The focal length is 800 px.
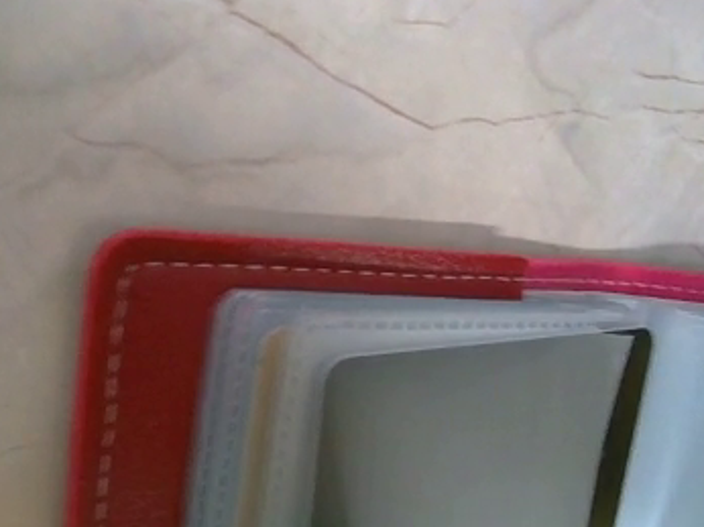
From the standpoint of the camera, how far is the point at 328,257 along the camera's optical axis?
0.319 feet

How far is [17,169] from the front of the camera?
0.077 m

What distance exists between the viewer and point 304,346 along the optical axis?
0.089 m

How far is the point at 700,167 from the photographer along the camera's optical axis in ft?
0.435

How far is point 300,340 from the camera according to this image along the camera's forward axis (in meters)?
0.088

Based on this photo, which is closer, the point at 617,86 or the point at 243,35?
the point at 243,35

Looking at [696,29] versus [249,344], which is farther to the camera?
[696,29]

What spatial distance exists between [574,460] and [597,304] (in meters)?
0.023

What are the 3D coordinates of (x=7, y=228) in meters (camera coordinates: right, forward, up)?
(-0.035, 0.078, 0.004)

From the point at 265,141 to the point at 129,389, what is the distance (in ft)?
0.105

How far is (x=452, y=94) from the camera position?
0.342 feet

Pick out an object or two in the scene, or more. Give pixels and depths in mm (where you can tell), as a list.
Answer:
- clear sleeves (475, 499)
- stitched red cover (133, 458): 87 mm

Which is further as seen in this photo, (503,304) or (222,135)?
(503,304)

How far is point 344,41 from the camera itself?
0.310 ft

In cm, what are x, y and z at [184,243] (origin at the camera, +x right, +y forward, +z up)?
(-1.8, 8.7, 0.2)

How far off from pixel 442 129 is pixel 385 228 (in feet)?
0.047

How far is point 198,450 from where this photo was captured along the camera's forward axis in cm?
9.0

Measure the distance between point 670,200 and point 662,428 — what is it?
0.115ft
